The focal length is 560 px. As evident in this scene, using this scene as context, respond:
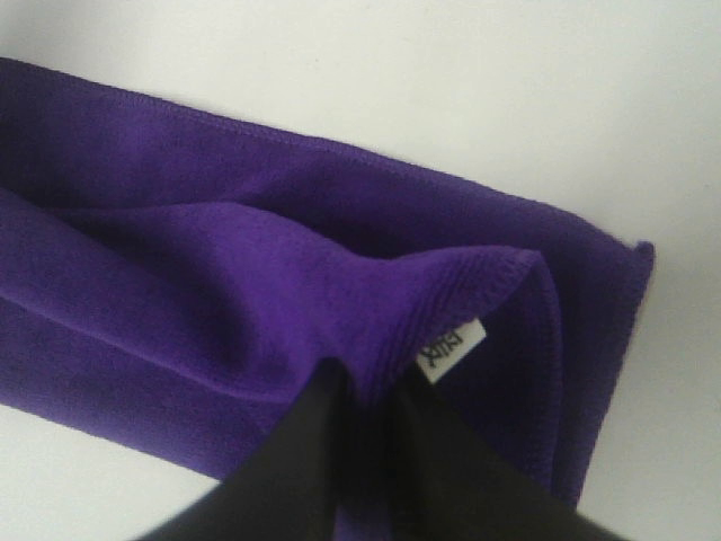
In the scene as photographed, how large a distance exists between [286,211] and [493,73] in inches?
3.20

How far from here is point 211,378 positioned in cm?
17.3

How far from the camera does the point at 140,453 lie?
0.206 metres

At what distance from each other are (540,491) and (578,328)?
0.348 feet

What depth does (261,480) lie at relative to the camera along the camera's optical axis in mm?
73

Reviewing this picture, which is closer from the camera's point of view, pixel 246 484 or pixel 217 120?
pixel 246 484

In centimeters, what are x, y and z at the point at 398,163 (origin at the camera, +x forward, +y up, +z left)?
(18.2, 2.8, -1.2)

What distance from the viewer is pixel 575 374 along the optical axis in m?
0.168

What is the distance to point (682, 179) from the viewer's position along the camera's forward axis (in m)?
0.167

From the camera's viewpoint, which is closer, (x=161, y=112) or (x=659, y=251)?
(x=659, y=251)

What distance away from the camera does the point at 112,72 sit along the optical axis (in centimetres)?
21.9

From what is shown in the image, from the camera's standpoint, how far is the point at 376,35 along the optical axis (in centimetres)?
19.4

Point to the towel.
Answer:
[227, 272]

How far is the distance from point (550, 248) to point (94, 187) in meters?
0.161

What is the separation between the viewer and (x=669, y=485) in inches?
6.45

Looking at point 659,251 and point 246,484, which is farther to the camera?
point 659,251

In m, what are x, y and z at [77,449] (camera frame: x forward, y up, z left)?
(0.213, -0.074, 0.106)

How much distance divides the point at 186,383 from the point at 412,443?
0.422ft
